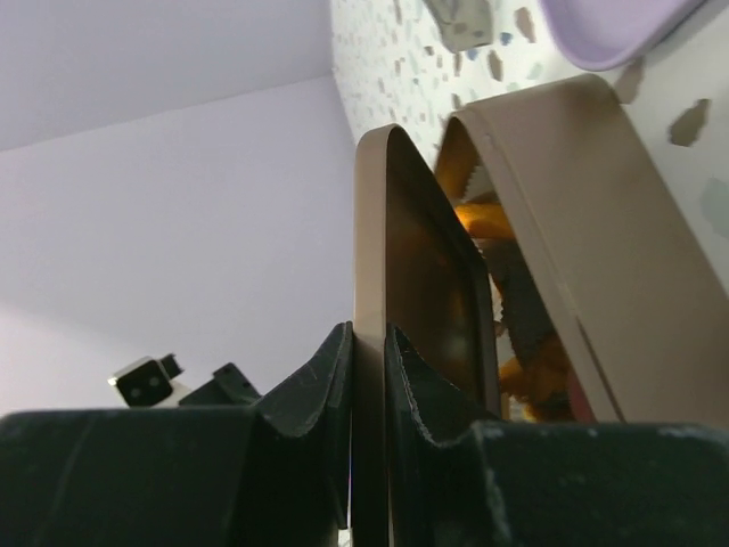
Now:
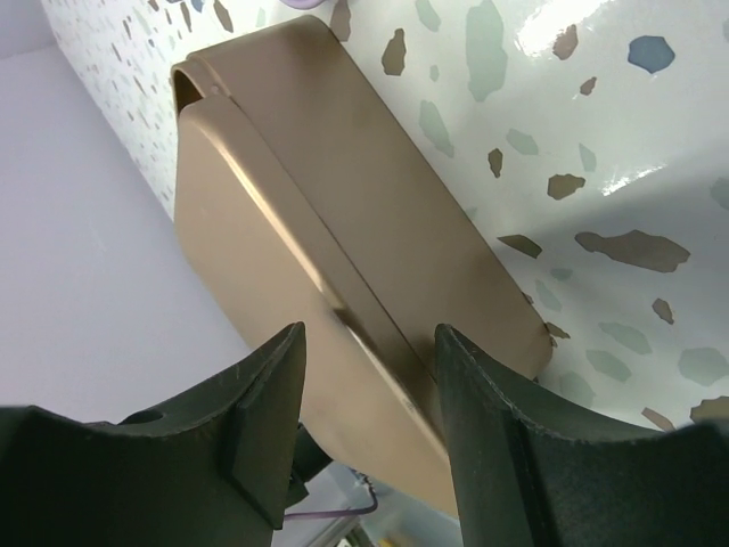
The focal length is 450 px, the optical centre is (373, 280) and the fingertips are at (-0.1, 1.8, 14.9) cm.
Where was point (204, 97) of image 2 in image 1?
[474, 143]
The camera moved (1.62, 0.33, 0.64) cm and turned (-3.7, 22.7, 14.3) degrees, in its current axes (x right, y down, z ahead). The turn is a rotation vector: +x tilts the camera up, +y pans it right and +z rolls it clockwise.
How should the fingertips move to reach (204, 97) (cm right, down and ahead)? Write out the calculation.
Same point in image 1: (474, 143)
Lens distortion: small
With the camera's turn undone = (474, 143) rotated by (3.7, -22.7, -14.3) degrees = (253, 111)
Parallax in x = 253 − 204 = 49 px
Pixels from centre = 253 − 373 = -120 px
Depth = (focal length × move right − pixels from centre × move ahead) ÷ parallax = (450 × 1.62 − (-120) × 0.64) ÷ 49 = (729 − (-76.8)) ÷ 49 = 805.8 ÷ 49 = 16.4 cm
Right of the camera = (x − centre x) × depth ÷ focal length = (204 − 373) × 16.4 ÷ 450 = -6.2 cm
Down from the camera = (y − centre y) × depth ÷ focal length = (97 − 280) × 16.4 ÷ 450 = -6.7 cm
From the fingertips = (right, down, depth) − fingertips = (-6.2, -6.7, 16.4) − (-0.1, 1.8, 14.9) = (-6.1, -8.5, 1.5) cm
Would the fingertips close on that exact spot? no
